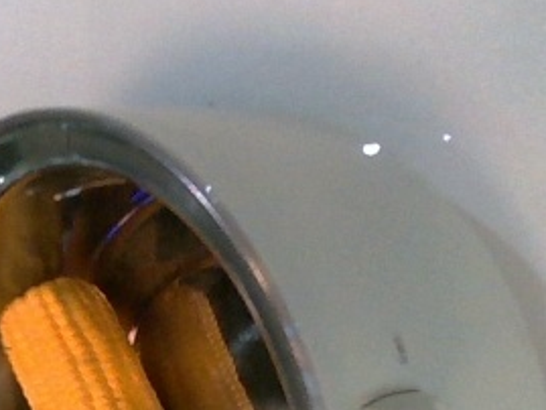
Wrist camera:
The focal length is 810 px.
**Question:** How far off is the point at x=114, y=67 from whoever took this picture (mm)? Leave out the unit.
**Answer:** 423

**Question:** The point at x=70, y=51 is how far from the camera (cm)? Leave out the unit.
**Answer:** 44.7

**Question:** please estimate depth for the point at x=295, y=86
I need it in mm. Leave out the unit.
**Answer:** 353

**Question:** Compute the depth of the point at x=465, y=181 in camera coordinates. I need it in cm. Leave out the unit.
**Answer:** 30.7

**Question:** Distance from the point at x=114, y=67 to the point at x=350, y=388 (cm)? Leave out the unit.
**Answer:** 27.7

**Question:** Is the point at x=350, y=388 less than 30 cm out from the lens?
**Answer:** yes

